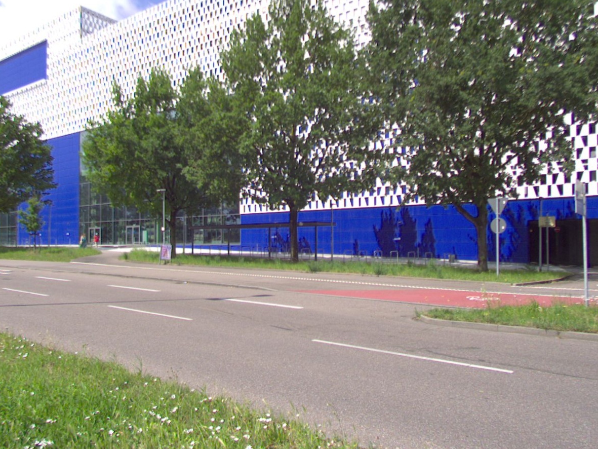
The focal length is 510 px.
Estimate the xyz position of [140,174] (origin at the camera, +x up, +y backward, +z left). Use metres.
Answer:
(3.47, -35.39, 11.30)

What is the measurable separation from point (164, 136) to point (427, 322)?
2670 centimetres

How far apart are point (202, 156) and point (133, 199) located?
5636mm

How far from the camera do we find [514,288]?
18.1 metres

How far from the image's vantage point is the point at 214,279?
21348 mm

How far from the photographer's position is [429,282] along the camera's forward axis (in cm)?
2033

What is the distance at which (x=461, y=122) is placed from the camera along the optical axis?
69.2 ft

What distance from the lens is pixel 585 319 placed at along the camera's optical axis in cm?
966

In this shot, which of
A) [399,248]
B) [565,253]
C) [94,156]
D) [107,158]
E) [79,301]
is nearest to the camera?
[79,301]

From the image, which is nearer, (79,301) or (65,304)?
(65,304)

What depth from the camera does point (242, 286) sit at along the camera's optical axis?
1884 cm

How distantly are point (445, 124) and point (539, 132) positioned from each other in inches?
369

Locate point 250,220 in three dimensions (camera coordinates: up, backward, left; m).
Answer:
(0.41, -50.05, 4.89)

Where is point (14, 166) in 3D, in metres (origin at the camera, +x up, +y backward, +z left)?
(5.87, -51.68, 29.88)

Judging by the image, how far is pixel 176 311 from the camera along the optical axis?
1131cm

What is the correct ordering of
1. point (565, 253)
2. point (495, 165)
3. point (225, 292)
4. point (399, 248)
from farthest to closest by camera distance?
1. point (565, 253)
2. point (399, 248)
3. point (495, 165)
4. point (225, 292)

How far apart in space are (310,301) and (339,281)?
6.30 meters

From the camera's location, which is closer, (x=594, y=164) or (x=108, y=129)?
(x=594, y=164)

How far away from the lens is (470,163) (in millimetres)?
26546

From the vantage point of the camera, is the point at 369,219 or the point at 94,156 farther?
the point at 369,219

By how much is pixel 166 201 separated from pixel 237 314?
2840cm

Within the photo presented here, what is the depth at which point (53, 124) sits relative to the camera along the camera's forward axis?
71.1 metres

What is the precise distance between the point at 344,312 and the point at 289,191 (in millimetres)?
17062
